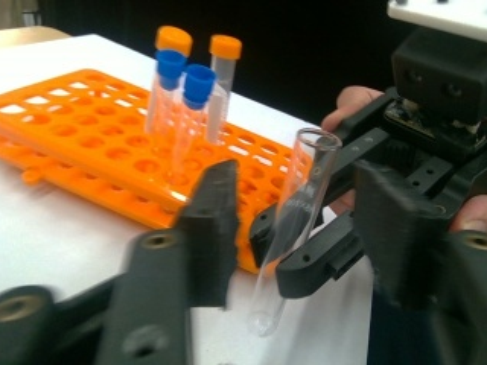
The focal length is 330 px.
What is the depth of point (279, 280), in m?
0.122
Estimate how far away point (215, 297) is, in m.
0.083
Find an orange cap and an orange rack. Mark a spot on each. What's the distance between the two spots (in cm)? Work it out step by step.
Orange cap: at (172, 37), depth ≈ 21.0 cm
Orange rack: at (64, 122), depth ≈ 24.3 cm
Gap in the image plane ≈ 10.1 cm
Depth gap = 24.3 - 21.0 = 3.3 cm
Distance = sqrt(gap in the image plane^2 + depth gap^2) = sqrt(10.1^2 + 3.3^2) = 10.6 cm
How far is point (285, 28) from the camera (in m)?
1.008
